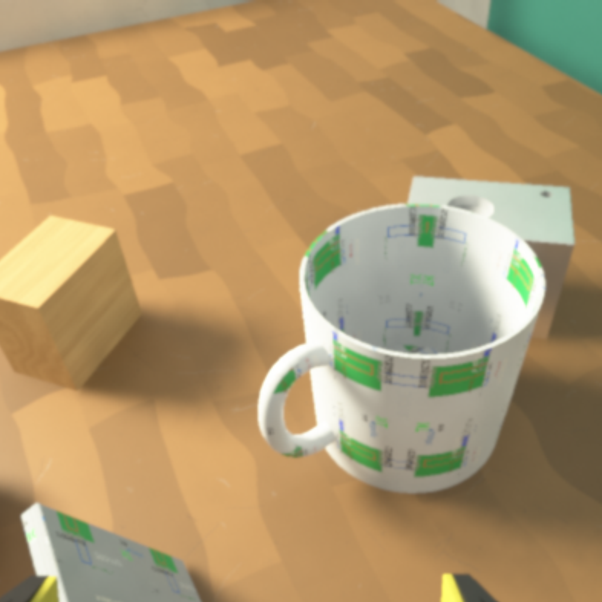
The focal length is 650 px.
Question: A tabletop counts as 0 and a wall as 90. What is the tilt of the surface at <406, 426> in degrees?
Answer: 88

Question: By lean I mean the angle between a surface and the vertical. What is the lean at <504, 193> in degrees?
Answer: 90

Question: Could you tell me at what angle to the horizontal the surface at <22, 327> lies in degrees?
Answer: 90

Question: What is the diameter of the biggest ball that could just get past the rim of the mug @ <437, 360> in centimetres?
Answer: 9.4

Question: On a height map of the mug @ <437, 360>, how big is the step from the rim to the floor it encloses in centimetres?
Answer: 8.6

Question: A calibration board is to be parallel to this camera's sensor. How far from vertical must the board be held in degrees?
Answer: 41

